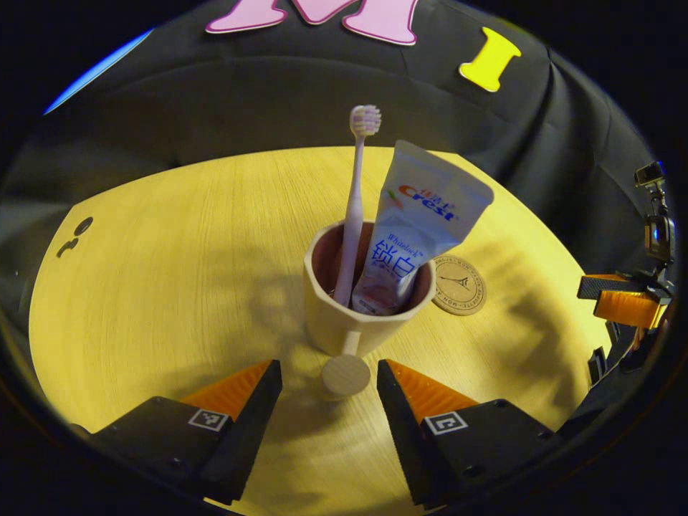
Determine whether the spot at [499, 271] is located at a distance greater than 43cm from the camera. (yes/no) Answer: no
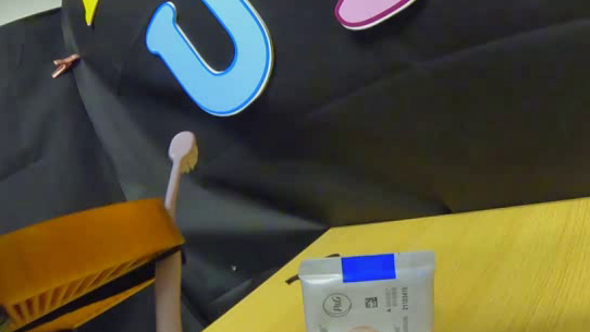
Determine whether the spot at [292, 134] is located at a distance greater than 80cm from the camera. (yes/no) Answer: no
